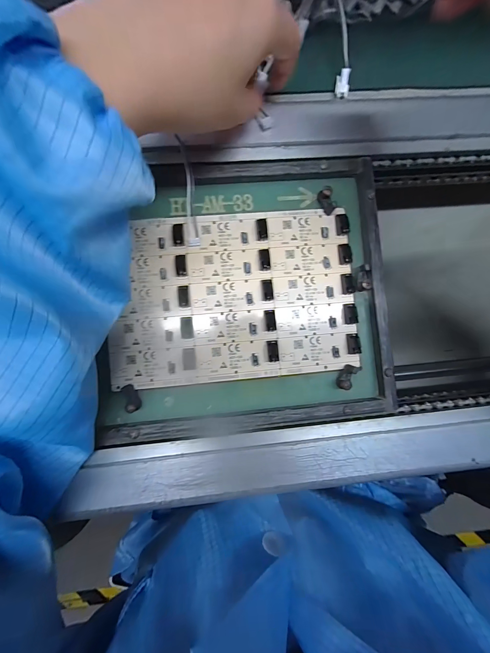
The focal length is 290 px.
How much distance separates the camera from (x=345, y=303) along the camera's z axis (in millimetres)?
234

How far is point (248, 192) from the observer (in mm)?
231

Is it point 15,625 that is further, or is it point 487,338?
point 487,338

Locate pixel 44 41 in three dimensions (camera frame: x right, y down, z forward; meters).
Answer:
(-0.070, -0.099, 0.099)

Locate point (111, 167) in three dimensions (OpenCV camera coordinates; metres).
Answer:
(-0.051, -0.060, 0.109)

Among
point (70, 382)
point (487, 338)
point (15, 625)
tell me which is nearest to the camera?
point (70, 382)

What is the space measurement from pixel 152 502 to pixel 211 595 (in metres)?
0.07

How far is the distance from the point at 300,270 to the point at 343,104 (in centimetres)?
14.7

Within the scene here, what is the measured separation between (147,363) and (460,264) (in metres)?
0.38

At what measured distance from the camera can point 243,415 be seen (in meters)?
0.21

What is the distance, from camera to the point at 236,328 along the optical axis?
0.743ft

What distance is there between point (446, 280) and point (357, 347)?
0.723 ft

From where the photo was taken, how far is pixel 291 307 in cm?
23.0

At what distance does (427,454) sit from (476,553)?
0.207 ft

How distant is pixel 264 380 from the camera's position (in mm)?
229

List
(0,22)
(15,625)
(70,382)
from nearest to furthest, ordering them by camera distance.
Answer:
(0,22) < (70,382) < (15,625)

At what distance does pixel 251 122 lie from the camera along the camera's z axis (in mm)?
224

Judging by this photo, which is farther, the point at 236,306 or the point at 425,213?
the point at 425,213

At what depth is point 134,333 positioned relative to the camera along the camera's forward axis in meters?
0.22

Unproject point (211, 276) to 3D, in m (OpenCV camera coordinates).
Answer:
(-0.026, -0.039, 0.227)

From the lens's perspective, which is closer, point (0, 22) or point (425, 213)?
point (0, 22)

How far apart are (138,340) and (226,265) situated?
9.1 centimetres

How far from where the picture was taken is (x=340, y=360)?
0.23m
